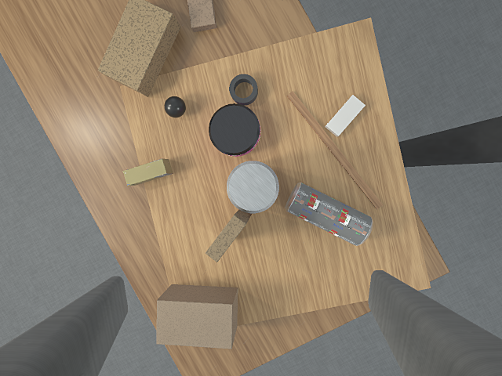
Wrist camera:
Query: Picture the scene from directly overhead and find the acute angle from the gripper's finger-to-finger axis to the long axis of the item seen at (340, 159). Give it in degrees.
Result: 53°
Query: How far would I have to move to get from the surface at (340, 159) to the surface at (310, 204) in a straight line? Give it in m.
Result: 0.103 meters
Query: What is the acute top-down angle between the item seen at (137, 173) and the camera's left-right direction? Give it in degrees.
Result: 17°
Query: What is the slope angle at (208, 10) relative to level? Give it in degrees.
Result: 1°
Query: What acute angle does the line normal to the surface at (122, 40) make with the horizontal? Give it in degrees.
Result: 90°
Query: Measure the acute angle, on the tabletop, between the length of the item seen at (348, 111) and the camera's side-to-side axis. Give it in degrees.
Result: 49°
